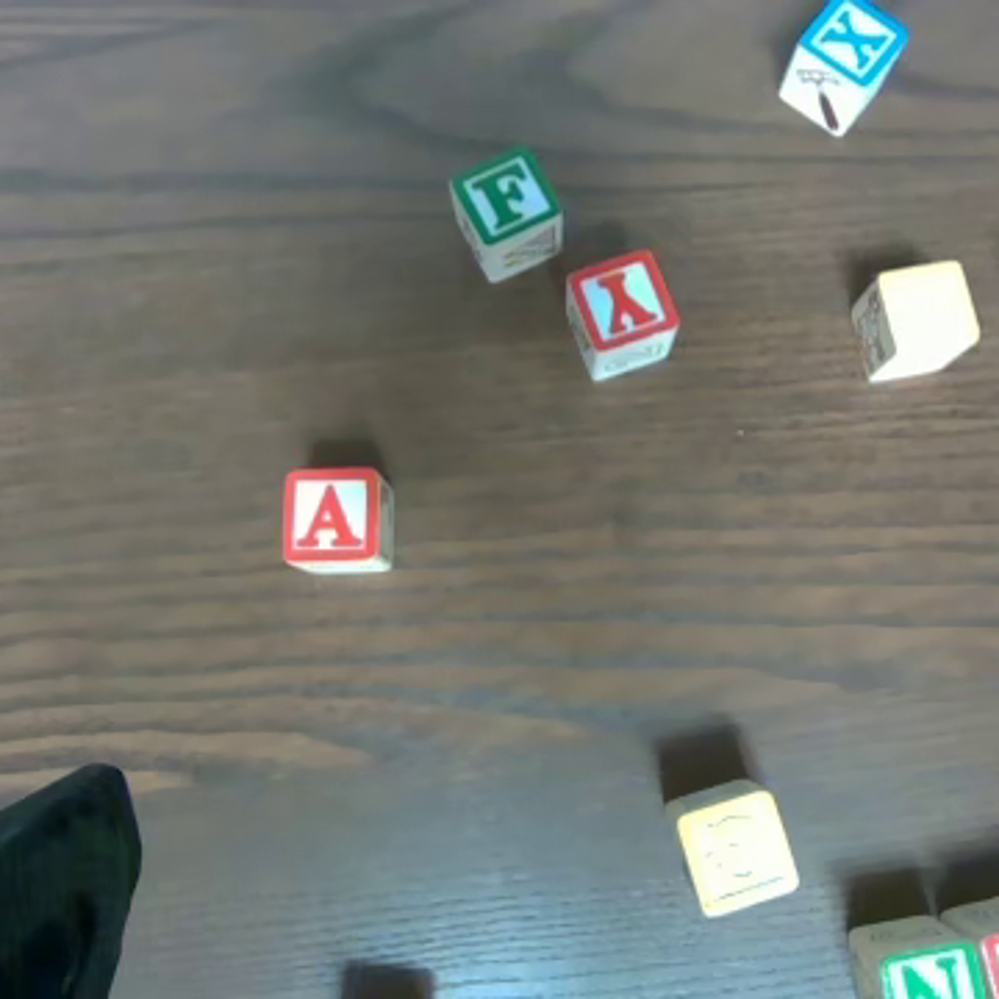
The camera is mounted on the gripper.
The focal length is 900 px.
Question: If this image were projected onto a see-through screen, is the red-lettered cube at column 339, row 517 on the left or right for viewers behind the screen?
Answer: Right

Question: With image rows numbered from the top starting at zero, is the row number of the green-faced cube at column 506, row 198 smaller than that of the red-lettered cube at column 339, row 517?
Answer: Yes

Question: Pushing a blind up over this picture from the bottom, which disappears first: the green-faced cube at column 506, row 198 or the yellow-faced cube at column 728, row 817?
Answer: The yellow-faced cube

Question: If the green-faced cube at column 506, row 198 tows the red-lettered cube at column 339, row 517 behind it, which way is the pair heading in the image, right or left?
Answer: Right

